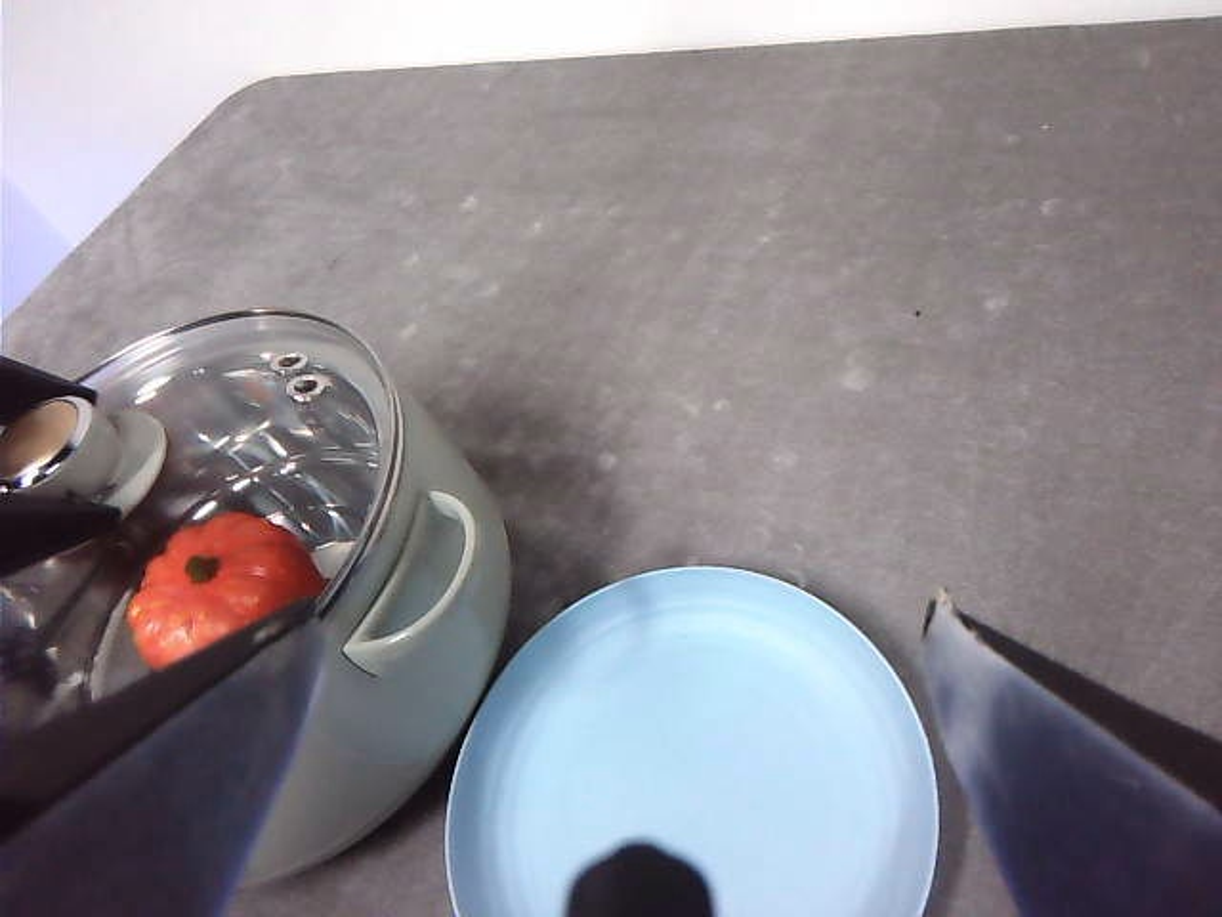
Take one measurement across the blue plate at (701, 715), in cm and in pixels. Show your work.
True span: about 19.6 cm
Edge pixels: (464, 742), (927, 742)
Span in pixels = 927 - 464 = 463 px
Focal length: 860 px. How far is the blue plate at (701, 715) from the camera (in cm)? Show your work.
Depth = focal length * true span / span in pixels = 860 * 19.6 / 463 = 36.4 cm
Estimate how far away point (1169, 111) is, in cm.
52.2
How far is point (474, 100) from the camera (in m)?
0.784
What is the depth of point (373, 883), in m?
0.387
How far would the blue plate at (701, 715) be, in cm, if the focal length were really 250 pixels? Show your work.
Depth = focal length * true span / span in pixels = 250 * 19.6 / 463 = 10.6 cm
